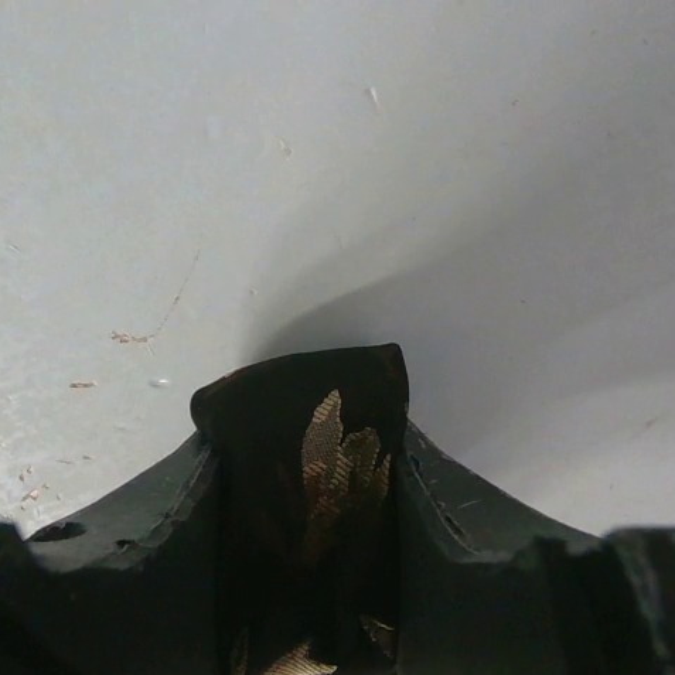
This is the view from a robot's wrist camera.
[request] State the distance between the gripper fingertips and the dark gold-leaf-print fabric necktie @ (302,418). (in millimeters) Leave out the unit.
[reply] 38
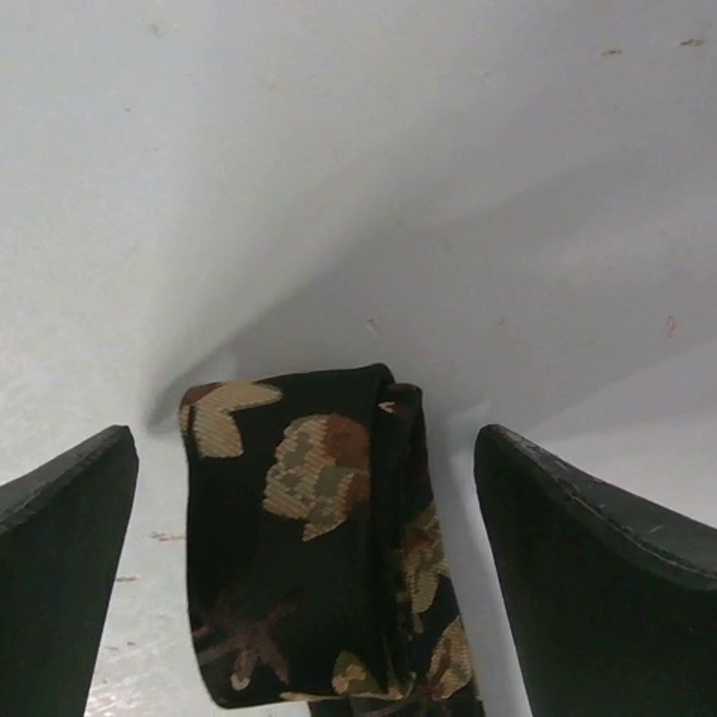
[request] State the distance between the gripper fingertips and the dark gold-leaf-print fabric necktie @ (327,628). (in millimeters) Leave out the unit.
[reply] 52
